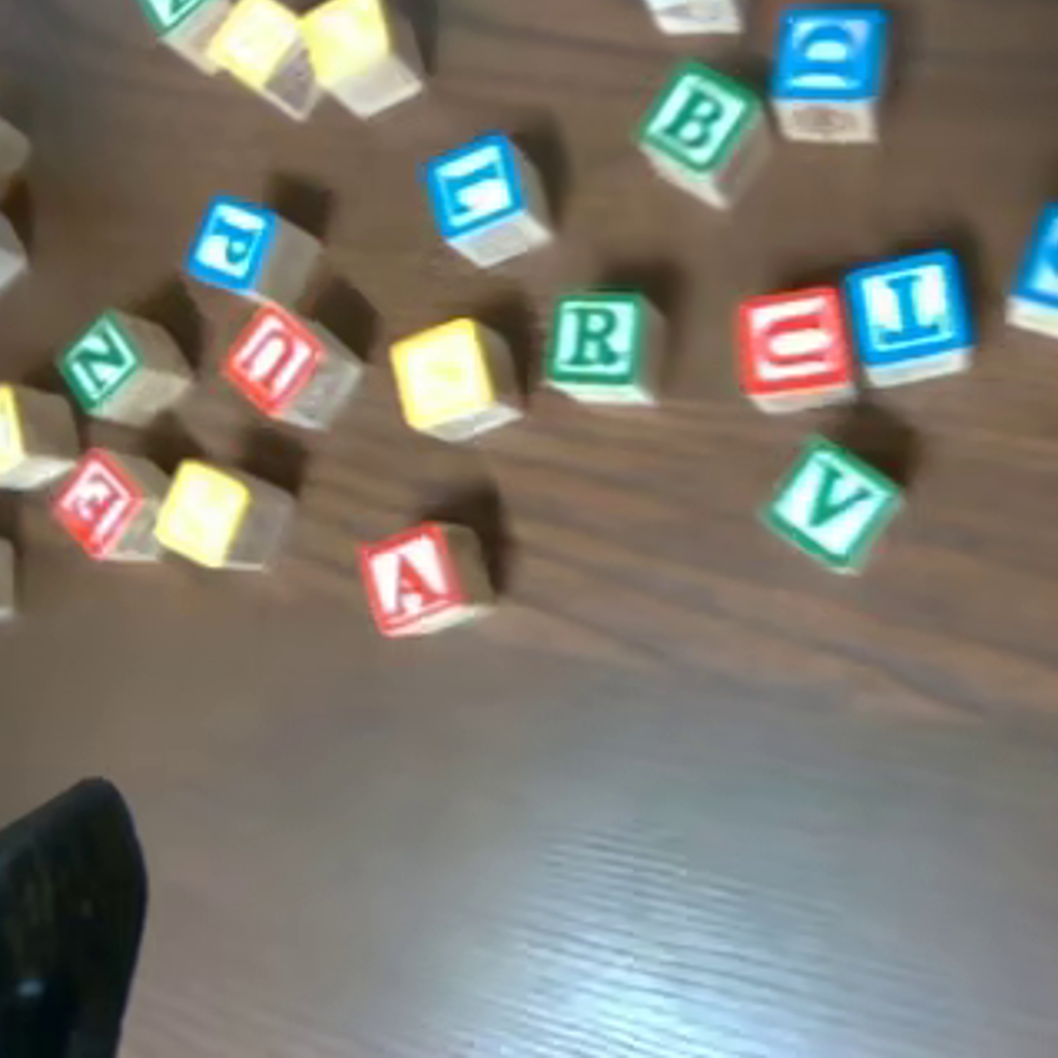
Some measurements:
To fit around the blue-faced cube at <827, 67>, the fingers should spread 33 mm.
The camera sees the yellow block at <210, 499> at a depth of 371 mm.
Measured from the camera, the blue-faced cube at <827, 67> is 328 mm away.
